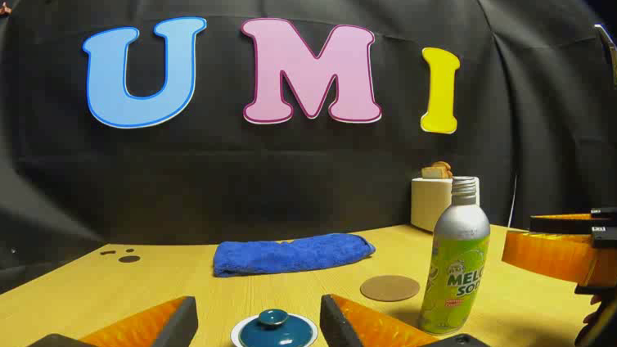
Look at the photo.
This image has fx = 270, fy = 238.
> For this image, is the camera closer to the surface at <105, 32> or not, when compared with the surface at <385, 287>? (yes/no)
no
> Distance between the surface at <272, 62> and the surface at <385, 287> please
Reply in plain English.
About 0.586 meters, straight-line.
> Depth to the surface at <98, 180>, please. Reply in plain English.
The camera is 0.494 meters from the surface at <98, 180>.
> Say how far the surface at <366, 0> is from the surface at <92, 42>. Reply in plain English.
That's roughly 0.804 meters.
